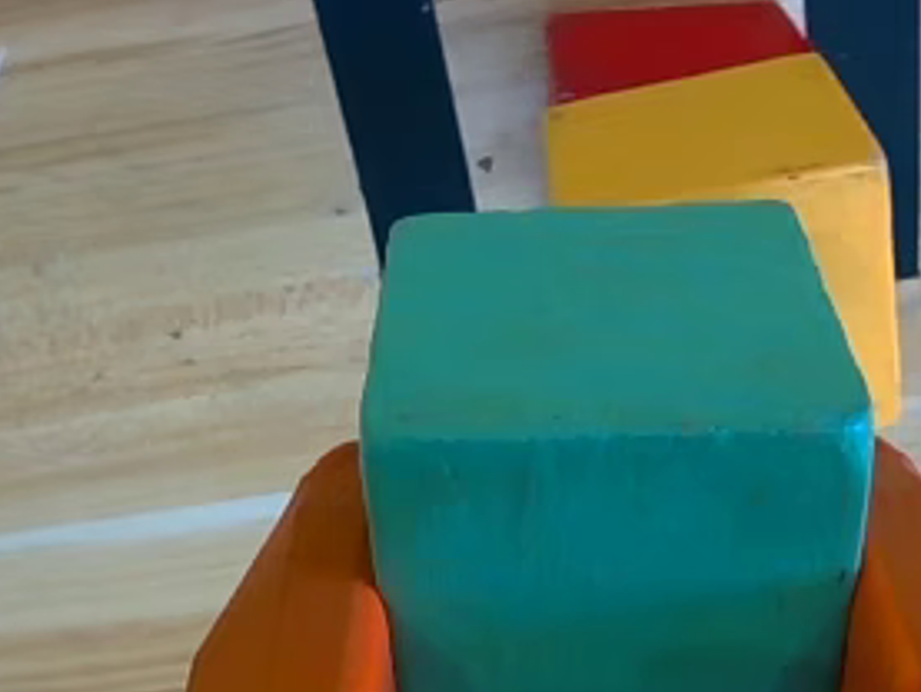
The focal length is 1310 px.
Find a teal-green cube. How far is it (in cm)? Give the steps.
Pixel: (623, 434)
Edges: (368, 500), (870, 486)
Apparent size = sqrt((870 - 368)**2 + (500 - 486)**2) = 502 px
Real size ~ 4.1 cm
Distance from the camera = focal length * real size / apparent size = 1310 * 4.1 / 502 = 10.7 cm
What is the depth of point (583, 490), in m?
0.107
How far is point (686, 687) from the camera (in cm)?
11.8
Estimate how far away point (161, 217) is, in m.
0.242
